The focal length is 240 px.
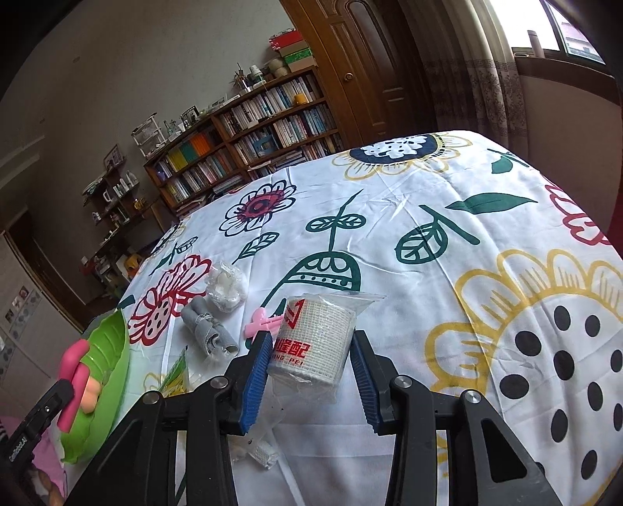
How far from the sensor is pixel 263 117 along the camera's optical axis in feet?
4.754

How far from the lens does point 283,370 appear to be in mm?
98

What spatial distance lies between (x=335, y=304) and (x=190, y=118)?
81.72 inches

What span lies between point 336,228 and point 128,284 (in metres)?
3.054

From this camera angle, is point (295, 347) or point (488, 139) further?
point (488, 139)

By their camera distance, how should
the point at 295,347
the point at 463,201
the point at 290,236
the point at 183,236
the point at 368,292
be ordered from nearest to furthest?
the point at 295,347, the point at 368,292, the point at 463,201, the point at 290,236, the point at 183,236

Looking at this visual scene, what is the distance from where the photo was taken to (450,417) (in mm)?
61

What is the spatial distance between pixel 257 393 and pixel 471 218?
0.223 m

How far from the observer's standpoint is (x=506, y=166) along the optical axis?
220 millimetres

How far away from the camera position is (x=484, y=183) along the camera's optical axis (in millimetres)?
215

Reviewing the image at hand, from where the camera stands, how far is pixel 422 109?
1429mm

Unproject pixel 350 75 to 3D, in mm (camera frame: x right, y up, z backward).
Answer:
(275, 1486, -1324)

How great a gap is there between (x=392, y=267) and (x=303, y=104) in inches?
64.69

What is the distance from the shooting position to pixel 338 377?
0.345ft

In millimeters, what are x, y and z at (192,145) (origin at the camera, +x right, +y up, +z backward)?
(-993, 1050, -1568)

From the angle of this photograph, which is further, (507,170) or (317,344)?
(507,170)

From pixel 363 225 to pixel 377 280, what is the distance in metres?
0.078

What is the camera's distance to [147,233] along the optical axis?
7.365 ft

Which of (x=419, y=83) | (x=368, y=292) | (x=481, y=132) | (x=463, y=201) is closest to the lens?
(x=368, y=292)

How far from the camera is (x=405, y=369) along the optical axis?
13.0 centimetres

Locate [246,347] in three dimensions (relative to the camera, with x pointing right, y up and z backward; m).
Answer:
(-0.056, -0.061, -0.187)

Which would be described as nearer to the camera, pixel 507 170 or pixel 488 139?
pixel 507 170

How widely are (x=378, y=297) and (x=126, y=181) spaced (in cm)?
265.9
